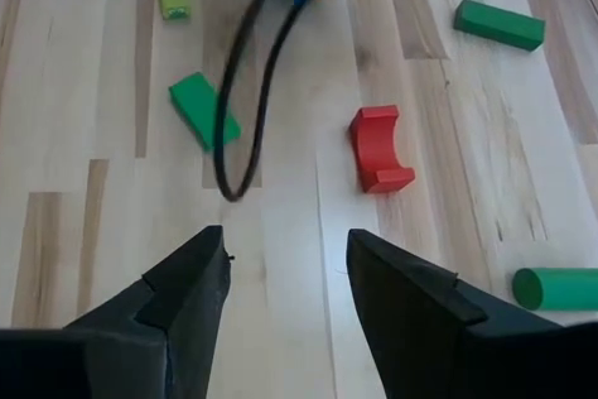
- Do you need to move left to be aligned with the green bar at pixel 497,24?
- no
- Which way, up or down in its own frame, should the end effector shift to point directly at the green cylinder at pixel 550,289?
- down
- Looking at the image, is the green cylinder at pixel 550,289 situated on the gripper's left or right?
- right
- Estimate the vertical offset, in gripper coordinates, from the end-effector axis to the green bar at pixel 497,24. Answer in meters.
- 0.053 meters up
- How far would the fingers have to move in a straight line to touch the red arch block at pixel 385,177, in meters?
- 0.201 meters
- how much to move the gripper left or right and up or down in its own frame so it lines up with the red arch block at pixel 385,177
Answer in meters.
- 0.085 meters right / 0.049 meters down
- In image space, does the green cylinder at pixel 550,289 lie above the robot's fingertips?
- no
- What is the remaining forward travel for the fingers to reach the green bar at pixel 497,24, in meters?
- 0.285 meters
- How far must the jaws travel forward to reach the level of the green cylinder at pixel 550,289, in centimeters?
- 13.0 centimeters
